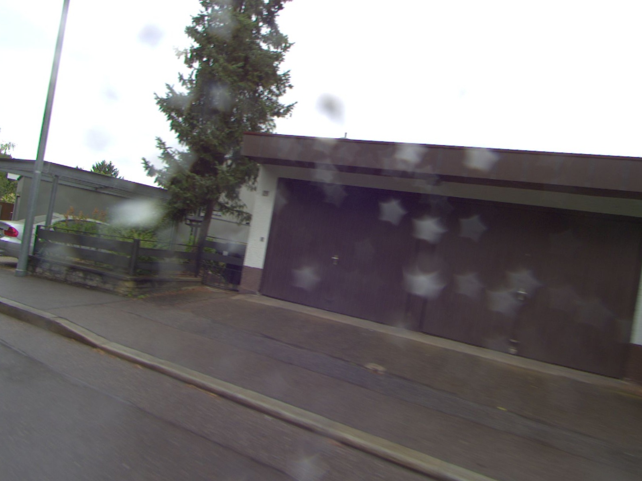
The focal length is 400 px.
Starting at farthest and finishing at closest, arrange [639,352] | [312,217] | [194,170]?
1. [194,170]
2. [312,217]
3. [639,352]

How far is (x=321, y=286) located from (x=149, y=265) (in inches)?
126

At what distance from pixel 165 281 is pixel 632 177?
759 cm

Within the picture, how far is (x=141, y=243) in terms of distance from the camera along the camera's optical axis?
7474 mm

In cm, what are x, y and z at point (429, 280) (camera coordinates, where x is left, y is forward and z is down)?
(-184, 667, 65)

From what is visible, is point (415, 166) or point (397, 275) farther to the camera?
point (397, 275)

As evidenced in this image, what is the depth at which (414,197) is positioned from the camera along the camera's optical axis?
6.87m

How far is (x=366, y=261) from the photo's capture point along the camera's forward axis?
23.3 feet

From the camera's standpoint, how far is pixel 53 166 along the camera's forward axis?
29.1 ft

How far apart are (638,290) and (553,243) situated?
1.24 metres

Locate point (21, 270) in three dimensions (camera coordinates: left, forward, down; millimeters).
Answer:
(6197, 8236, 597)

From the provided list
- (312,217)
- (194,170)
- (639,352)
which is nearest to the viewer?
(639,352)

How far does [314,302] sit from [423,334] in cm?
204

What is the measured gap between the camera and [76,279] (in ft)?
24.8

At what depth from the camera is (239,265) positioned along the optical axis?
26.8ft

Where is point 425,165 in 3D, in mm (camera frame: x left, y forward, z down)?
(-1625, 6178, -1116)

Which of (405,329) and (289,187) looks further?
(289,187)

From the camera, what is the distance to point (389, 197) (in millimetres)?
7000

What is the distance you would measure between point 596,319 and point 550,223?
1.49m

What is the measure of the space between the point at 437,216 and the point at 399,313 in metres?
1.72

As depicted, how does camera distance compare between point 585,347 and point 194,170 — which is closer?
point 585,347

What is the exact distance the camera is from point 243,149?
745cm

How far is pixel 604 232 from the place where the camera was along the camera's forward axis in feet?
19.1
